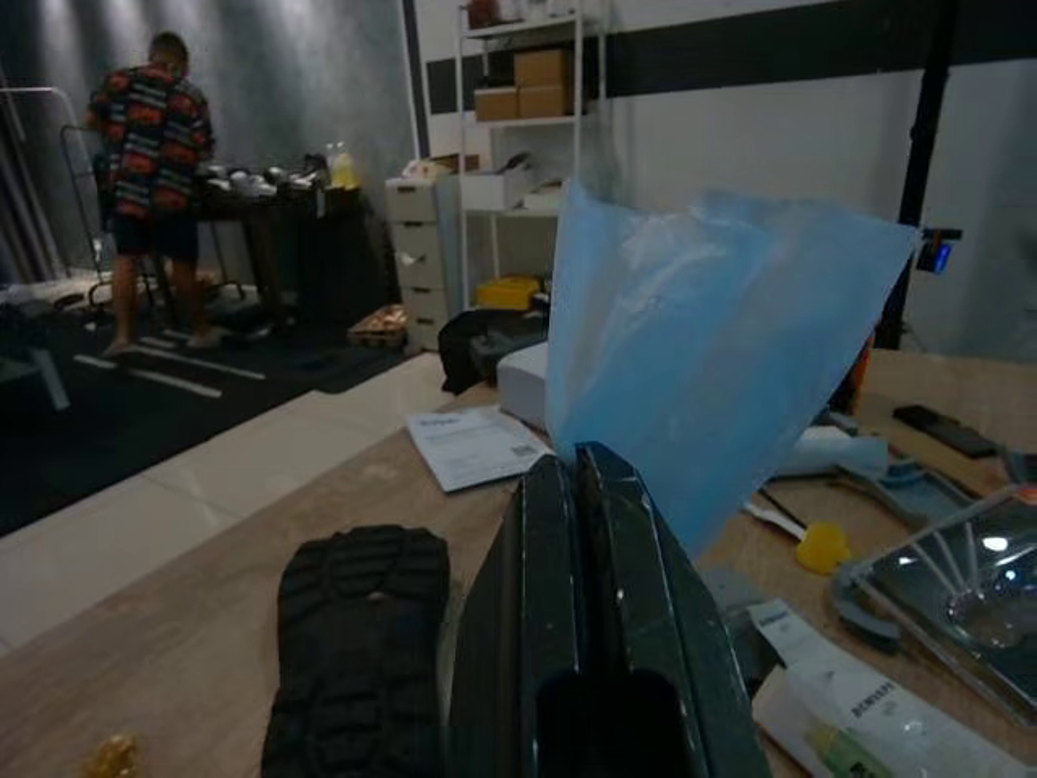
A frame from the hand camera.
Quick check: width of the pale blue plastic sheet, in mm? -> 54 millimetres
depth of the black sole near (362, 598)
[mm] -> Around 352 millimetres.
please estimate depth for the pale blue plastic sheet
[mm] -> I'd estimate 123 millimetres.
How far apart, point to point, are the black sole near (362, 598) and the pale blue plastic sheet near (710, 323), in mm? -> They're about 289 millimetres apart.
